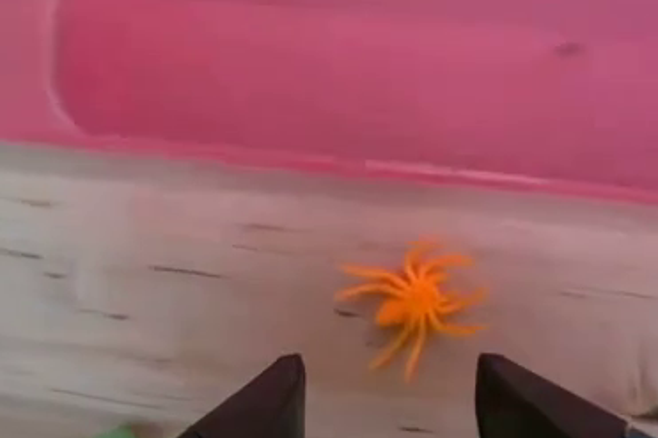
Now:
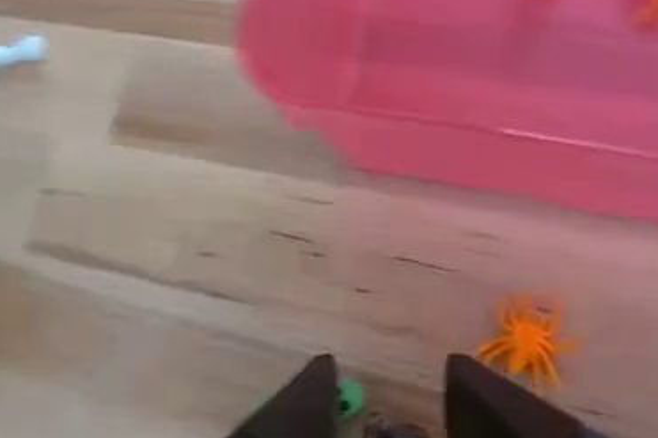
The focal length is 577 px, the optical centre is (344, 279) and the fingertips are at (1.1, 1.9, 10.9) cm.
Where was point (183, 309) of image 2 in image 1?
out of view
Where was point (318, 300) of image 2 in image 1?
[65, 334]
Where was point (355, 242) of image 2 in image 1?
[101, 252]
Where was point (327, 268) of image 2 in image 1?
[70, 291]
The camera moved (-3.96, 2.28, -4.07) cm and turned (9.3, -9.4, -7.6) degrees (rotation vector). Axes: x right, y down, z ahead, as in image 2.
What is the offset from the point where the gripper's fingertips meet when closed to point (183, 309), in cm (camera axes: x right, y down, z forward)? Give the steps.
Same point in image 1: out of view, so can't triangulate
Estimated depth: about 19.8 cm
Right of the camera = (x - centre x) * depth / focal length = (183 - 344) * 19.8 / 577 = -5.5 cm
Down from the camera = (y - centre y) * depth / focal length = (309 - 279) * 19.8 / 577 = 1.0 cm
From the fingertips = (right, down, depth) - fingertips = (-5.5, 1.0, 19.8) - (1.1, 1.9, 10.9) = (-6.6, -0.9, 8.9) cm
If I closed now, would that point be between the fingertips? no
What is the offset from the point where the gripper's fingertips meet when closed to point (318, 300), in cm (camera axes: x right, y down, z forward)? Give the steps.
Same point in image 1: (65, 334)
Lens distortion: small
Corrected for the turn = (65, 334) rotated by (-9.3, 9.4, 7.6) degrees = (159, 394)
Disparity in x = 159 - 318 = -159 px
Pixels from centre = 159 - 344 = -185 px
Depth = (focal length * move right - pixels from centre * move ahead) / disparity = (577 * (-3.96) - (-185) * (-4.07)) / (-159) = (-2284.92 - 752.95) / (-159) = -3037.87 / (-159) = 19.1 cm
Right of the camera = (x - centre x) * depth / focal length = (318 - 344) * 19.1 / 577 = -0.9 cm
Down from the camera = (y - centre y) * depth / focal length = (300 - 279) * 19.1 / 577 = 0.7 cm
From the fingertips = (right, down, depth) - fingertips = (-0.9, 0.7, 19.1) - (1.1, 1.9, 10.9) = (-2.0, -1.2, 8.2) cm
If I closed now, would that point be between the fingertips? no
